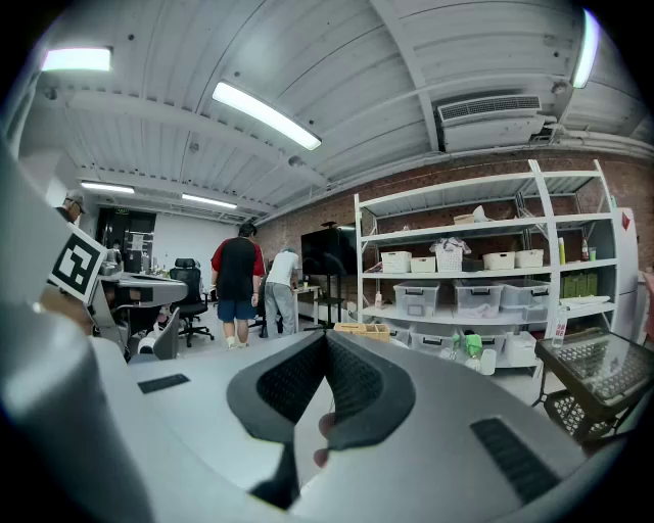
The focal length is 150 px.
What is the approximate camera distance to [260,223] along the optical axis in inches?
180.49

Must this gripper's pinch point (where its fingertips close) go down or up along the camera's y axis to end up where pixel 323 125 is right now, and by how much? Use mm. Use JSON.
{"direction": "up", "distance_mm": 1826}

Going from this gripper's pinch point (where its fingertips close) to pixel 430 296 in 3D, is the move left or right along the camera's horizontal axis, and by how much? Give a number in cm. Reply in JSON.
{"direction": "right", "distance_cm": 94.9}

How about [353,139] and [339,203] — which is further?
[339,203]

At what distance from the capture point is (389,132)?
5.617 ft

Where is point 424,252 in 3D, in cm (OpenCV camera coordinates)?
(127.5, -9.3, 186.1)

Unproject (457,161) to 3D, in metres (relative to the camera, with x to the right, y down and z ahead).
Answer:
(1.783, -1.356, 1.559)

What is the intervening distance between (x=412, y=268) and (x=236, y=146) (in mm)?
2700

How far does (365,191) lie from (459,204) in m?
1.467

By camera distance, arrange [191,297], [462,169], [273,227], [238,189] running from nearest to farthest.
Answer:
[462,169] → [191,297] → [238,189] → [273,227]

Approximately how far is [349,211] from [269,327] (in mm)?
2243

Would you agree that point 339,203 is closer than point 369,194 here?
No

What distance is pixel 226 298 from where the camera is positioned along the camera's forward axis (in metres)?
1.548

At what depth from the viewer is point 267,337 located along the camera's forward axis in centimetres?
227.2

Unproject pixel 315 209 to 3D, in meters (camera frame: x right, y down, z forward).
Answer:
(-0.279, -1.077, 3.244)

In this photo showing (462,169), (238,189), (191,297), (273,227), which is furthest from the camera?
(273,227)

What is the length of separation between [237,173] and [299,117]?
1754 mm

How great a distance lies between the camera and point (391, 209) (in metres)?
1.969

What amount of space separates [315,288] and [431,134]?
303.2cm

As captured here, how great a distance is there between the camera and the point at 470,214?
58.87 inches

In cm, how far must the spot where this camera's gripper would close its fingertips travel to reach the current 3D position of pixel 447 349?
163.1

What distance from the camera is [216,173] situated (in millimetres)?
2419

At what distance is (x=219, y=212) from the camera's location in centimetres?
429.3

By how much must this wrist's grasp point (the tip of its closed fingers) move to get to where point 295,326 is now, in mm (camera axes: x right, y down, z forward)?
(-538, 1069, 2358)

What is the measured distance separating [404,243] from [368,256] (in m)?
0.590

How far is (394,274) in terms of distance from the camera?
1.515 m

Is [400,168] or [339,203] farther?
[339,203]
